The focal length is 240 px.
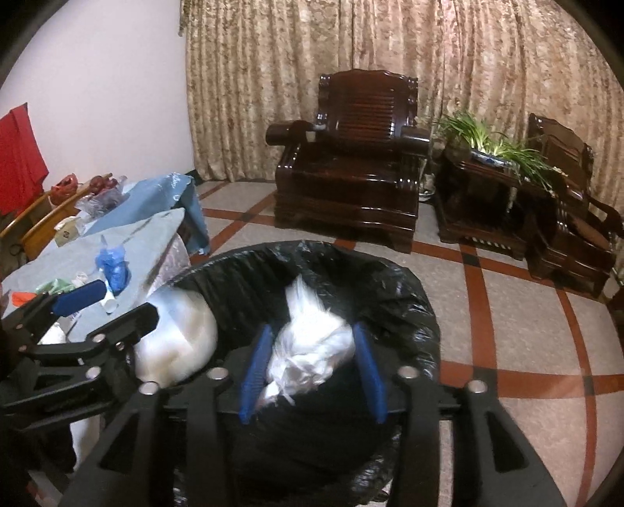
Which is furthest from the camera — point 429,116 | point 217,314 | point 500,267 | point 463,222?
point 429,116

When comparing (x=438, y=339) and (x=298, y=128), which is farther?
(x=298, y=128)

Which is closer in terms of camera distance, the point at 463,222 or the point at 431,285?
the point at 431,285

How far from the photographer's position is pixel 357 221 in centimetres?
120.4

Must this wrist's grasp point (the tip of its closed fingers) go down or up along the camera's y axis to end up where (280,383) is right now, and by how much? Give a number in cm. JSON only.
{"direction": "down", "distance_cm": 2.9}

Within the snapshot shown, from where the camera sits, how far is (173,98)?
5.588 feet

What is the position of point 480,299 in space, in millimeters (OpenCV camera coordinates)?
(762, 153, 887)

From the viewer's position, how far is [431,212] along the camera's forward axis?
1.557m

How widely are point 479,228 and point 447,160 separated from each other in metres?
0.455

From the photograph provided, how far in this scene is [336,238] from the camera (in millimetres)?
1319

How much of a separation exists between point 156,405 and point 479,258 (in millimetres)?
1463

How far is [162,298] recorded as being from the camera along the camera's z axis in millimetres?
252

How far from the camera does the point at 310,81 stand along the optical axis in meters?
1.489

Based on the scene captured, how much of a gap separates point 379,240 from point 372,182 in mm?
344

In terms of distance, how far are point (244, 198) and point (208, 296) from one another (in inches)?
67.11

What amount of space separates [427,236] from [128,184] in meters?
1.672

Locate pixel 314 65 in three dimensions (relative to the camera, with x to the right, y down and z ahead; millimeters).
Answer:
(16, -1567, 1386)

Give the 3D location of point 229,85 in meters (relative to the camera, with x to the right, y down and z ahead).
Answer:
(-0.787, -1.705, 1.684)

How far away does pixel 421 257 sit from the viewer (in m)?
1.153

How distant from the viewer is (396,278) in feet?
0.788

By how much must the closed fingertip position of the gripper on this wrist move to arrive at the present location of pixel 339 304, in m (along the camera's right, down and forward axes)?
(0.034, 0.013, 0.179)

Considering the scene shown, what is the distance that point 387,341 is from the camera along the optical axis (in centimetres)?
21.2

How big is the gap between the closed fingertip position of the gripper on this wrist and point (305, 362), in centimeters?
1.8

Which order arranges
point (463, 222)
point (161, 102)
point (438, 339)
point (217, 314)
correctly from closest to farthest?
point (438, 339)
point (217, 314)
point (463, 222)
point (161, 102)

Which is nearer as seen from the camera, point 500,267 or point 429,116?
point 500,267

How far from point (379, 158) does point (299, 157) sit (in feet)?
1.949

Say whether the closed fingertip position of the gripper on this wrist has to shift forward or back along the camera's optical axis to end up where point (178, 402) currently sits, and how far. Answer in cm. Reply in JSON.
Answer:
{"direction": "back", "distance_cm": 6.8}
